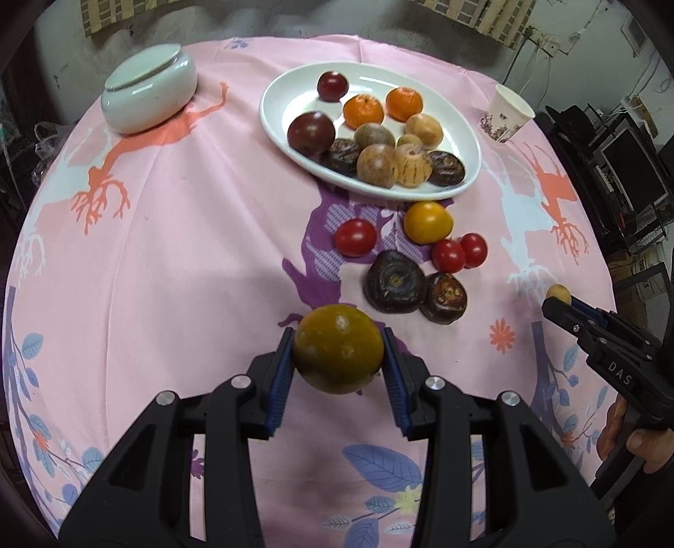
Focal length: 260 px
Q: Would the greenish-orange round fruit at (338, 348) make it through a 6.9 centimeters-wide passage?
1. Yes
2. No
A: 1
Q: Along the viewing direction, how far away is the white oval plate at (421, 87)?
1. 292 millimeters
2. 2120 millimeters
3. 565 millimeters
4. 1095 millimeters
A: 1
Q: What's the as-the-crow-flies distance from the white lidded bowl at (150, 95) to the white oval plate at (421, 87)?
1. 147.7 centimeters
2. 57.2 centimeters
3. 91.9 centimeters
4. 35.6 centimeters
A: 4
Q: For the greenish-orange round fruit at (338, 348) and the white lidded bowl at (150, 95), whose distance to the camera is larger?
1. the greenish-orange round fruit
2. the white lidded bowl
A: 2
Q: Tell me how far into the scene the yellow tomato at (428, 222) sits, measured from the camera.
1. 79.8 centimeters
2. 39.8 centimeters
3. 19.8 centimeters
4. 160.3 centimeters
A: 3
